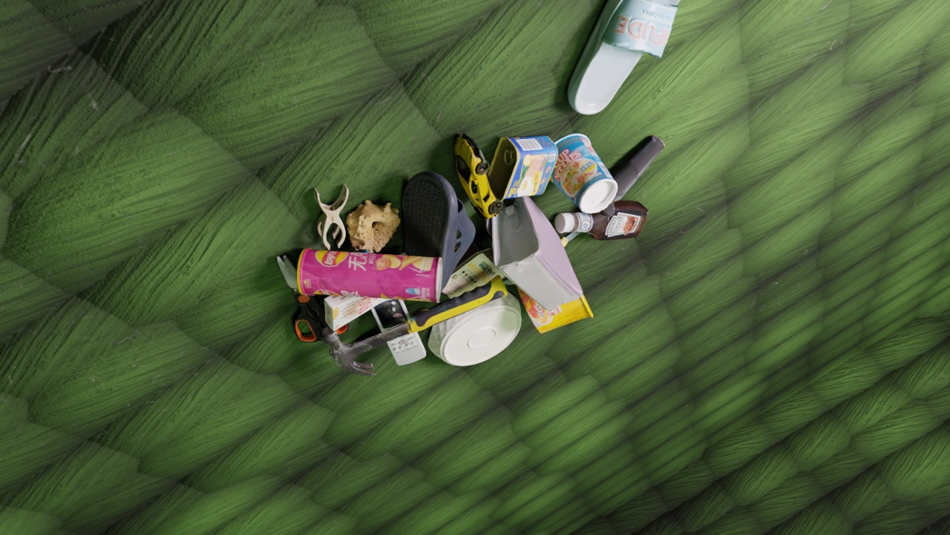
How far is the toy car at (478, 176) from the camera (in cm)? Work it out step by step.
Edge pixels: (455, 136), (495, 215)
True size across the view: about 13.6 cm
Size in pixels = sqrt((495 - 455)^2 + (215 - 136)^2) = 89 px
Focal length: about 680 px
Distance = focal length * true size / size in pixels = 680 * 13.6 / 89 = 103.9 cm
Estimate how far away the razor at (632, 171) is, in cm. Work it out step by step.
Edge pixels: (658, 137), (601, 213)
True size across the view: about 17.1 cm
Size in pixels = sqrt((658 - 601)^2 + (213 - 137)^2) = 95 px
Distance = focal length * true size / size in pixels = 680 * 17.1 / 95 = 122.4 cm
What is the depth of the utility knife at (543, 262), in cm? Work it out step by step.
Edge pixels: (494, 235), (583, 293)
True size across the view: about 20.6 cm
Size in pixels = sqrt((583 - 494)^2 + (293 - 235)^2) = 106 px
Distance = focal length * true size / size in pixels = 680 * 20.6 / 106 = 132.2 cm
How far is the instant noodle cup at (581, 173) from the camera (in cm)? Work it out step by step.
Edge pixels: (557, 139), (602, 210)
True size across the view: about 13.8 cm
Size in pixels = sqrt((602 - 557)^2 + (210 - 139)^2) = 84 px
Distance = focal length * true size / size in pixels = 680 * 13.8 / 84 = 111.7 cm
